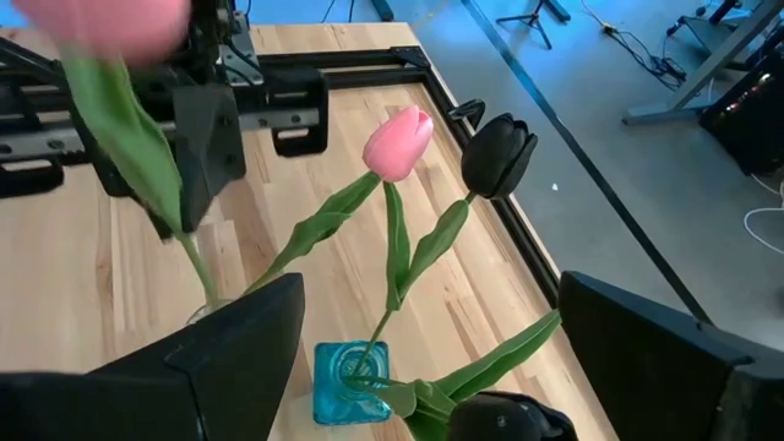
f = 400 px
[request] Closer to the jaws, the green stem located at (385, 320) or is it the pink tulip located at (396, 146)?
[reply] The pink tulip.
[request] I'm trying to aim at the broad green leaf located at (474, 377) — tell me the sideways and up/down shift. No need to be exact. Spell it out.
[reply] Three centimetres to the right; eleven centimetres down.
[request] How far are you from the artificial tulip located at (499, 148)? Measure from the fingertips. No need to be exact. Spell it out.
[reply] Twelve centimetres.
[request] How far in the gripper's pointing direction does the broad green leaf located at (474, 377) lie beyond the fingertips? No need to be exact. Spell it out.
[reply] Eight centimetres.
